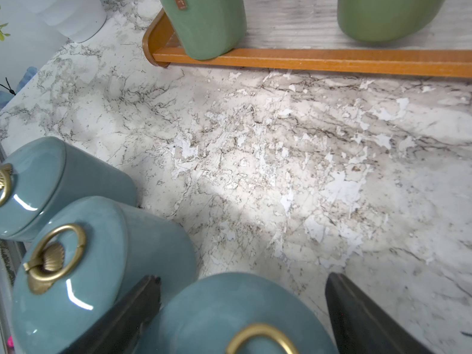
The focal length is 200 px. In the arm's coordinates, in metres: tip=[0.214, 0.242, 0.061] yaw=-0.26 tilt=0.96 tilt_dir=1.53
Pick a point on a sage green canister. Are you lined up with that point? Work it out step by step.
Sage green canister: at (207, 19)
Going straight down, the gripper lands at: (263, 285)
Offset right in the image ≈ -0.028 m
Offset up in the image ≈ 0.204 m
Image right, in the arm's axes = (cos(yaw), sin(yaw)) = (cos(-0.26), sin(-0.26)) = (0.966, -0.257)
Image up, in the arm's axes = (-sin(yaw), cos(yaw)) = (0.257, 0.966)
Move = offset right * image right + offset up * image up = -0.028 * (0.966, -0.257) + 0.204 * (0.257, 0.966) = (0.025, 0.204) m
Goal = tip + move = (0.214, 0.242) + (0.025, 0.204) = (0.239, 0.446) m
Distance to move = sqrt(0.025^2 + 0.204^2) = 0.206 m
Lined up (within 0.02 m)? 0.206 >= 0.02, so no
